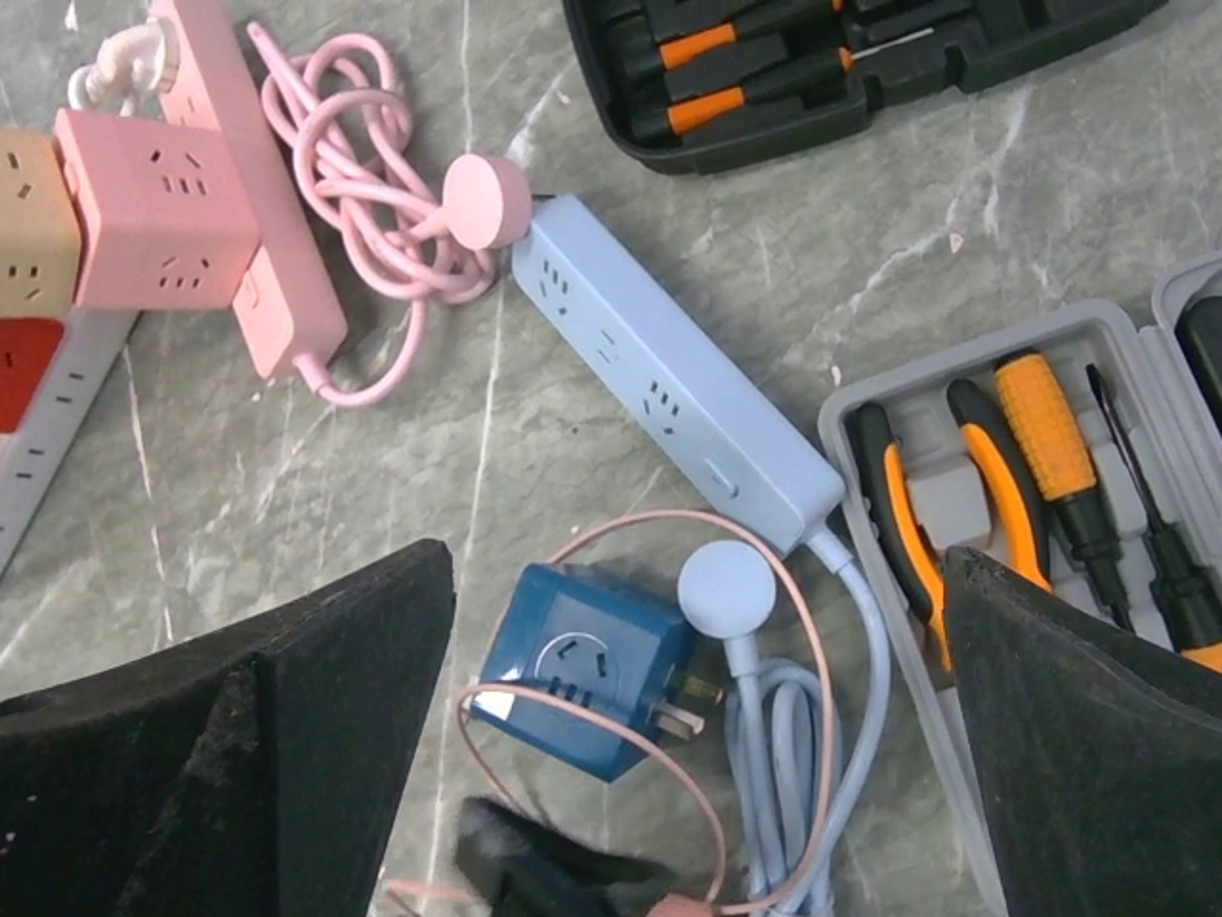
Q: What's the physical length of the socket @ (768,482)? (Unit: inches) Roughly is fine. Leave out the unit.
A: 6
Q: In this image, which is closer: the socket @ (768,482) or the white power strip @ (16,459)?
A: socket
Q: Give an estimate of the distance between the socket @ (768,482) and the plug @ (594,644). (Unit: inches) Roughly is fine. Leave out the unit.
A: 3
